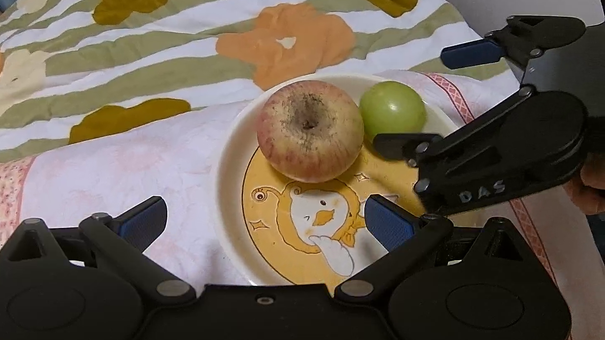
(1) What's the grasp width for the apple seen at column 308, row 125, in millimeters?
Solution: 72 mm
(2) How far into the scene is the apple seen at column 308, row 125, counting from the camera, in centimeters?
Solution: 19.6 cm
